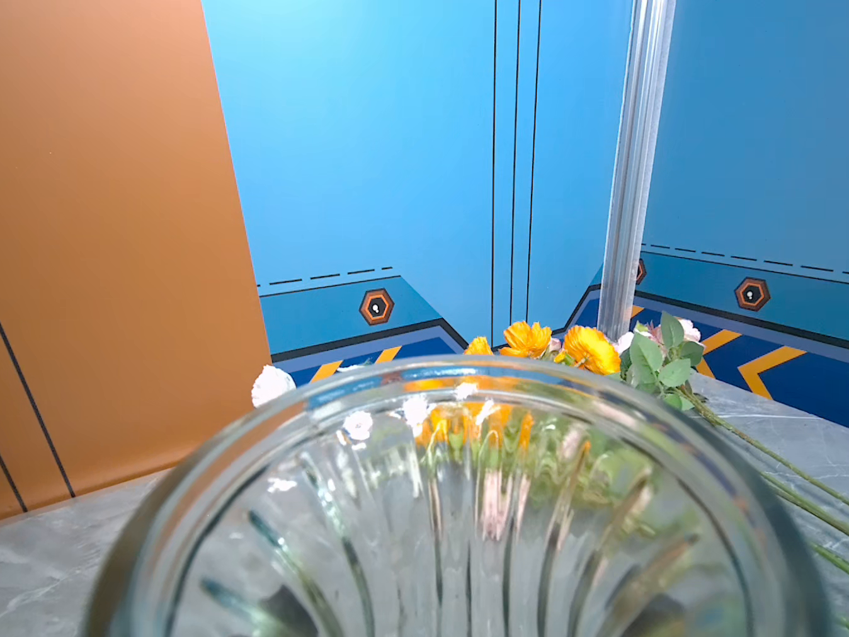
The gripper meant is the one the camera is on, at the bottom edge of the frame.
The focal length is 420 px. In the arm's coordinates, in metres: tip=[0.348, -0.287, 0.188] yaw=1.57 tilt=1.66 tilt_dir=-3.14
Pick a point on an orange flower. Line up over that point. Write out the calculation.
Orange flower: pixel (586, 344)
Spot straight below the gripper: below the image
Offset right in the image ~ 0.138 m
Offset up in the image ~ 0.370 m
Image right, in the arm's axes = (cos(yaw), sin(yaw)) = (cos(1.57), sin(1.57)) = (0.001, 1.000)
Image up, in the arm's axes = (-sin(yaw), cos(yaw)) = (-1.000, 0.001)
Move = offset right * image right + offset up * image up = 0.138 * (0.001, 1.000) + 0.370 * (-1.000, 0.001) = (-0.370, 0.138) m
Goal = tip + move = (0.348, -0.287) + (-0.370, 0.138) = (-0.022, -0.149) m
Distance to move = sqrt((-0.370)**2 + 0.138**2) = 0.395 m
Lined up to begin with (within 0.02 m)? 0.395 >= 0.02, so no
